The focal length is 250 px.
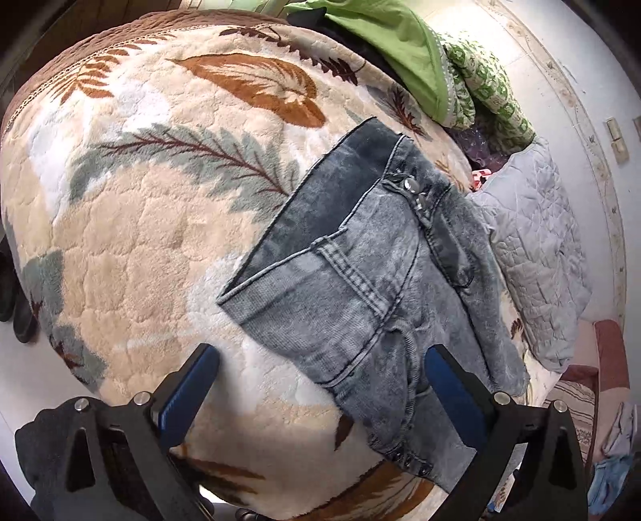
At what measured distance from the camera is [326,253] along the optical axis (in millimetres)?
147

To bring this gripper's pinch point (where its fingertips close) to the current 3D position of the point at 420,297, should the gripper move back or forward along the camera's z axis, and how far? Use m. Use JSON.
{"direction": "forward", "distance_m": 0.035}

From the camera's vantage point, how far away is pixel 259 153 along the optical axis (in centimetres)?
14.9

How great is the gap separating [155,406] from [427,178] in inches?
9.88

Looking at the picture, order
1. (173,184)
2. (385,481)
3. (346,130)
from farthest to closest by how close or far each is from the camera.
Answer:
(346,130), (385,481), (173,184)

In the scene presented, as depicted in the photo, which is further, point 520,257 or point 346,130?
point 520,257

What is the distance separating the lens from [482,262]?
0.699ft

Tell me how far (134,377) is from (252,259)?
0.292 ft

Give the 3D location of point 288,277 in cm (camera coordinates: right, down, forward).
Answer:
(-1.6, 0.1, 12.5)

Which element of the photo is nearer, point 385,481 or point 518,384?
point 385,481

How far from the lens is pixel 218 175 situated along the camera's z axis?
130 millimetres

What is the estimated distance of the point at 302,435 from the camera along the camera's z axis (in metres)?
0.12

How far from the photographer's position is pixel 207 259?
11.8cm

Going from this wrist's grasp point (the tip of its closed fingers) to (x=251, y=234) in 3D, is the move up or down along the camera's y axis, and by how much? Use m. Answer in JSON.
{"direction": "up", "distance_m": 0.058}

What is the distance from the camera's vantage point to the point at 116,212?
0.306 ft

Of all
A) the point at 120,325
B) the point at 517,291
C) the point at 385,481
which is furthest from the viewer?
the point at 517,291

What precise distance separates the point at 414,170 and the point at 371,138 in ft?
0.17

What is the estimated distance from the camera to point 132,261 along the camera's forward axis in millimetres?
95

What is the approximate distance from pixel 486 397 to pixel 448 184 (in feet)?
0.67

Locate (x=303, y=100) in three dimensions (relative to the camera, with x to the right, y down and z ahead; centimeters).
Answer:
(-1.6, -17.5, 20.0)

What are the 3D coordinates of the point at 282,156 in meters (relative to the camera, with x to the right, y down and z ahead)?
(-0.027, -0.087, 0.164)

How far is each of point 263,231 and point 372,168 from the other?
0.428 feet

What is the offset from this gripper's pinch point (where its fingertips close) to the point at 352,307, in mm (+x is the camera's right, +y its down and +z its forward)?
(19, -17, 8)

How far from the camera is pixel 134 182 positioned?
10.0 centimetres

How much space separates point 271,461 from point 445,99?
582 millimetres

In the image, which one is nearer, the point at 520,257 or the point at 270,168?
the point at 270,168

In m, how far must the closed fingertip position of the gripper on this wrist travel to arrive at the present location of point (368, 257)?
0.06
